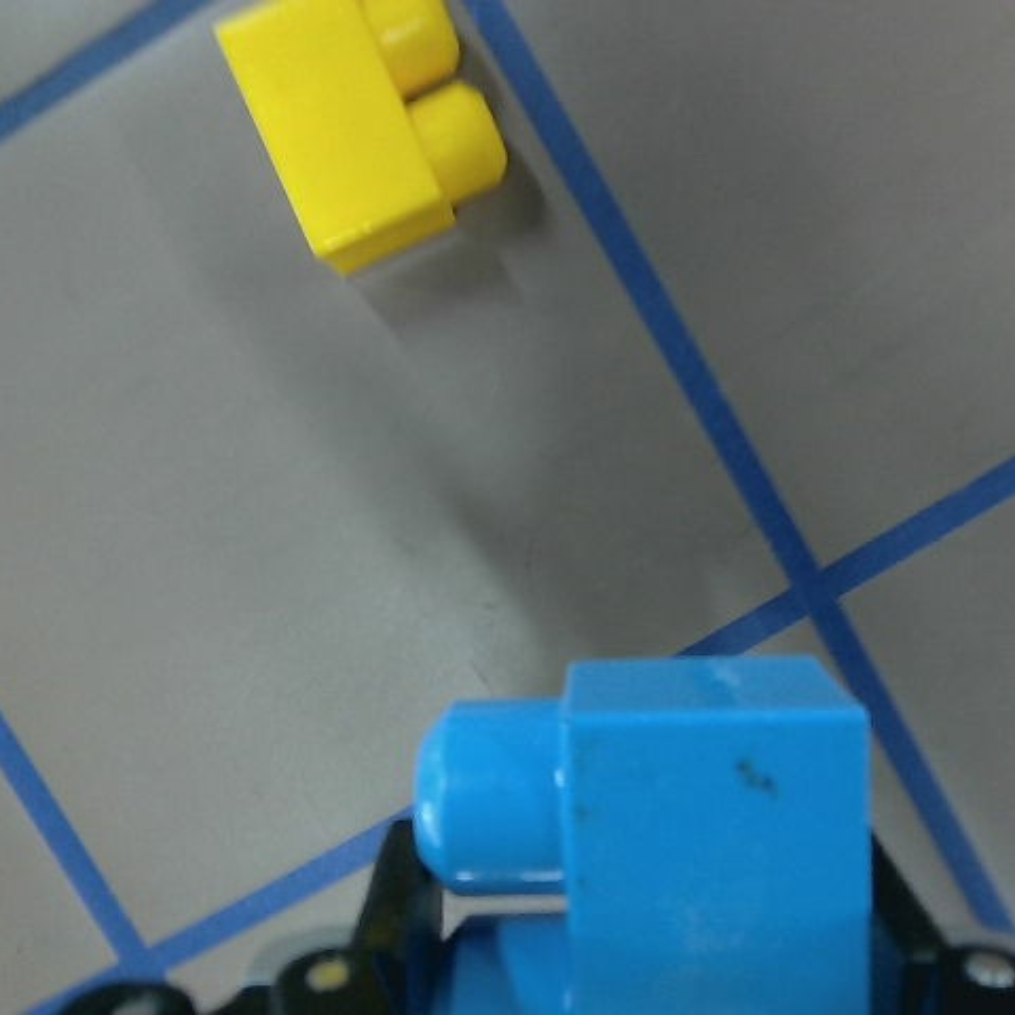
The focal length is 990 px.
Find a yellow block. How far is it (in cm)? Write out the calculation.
Location: (373, 163)
Opposite edges: (269, 154), (450, 73)
Size in pixels = sqrt((450 - 269)**2 + (154 - 73)**2) = 198 px
Real size ~ 5.5 cm
Depth = focal length * real size / size in pixels = 990 * 5.5 / 198 = 27.5 cm
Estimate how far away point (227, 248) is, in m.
0.288
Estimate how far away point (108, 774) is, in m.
0.313
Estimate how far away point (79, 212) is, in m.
0.287
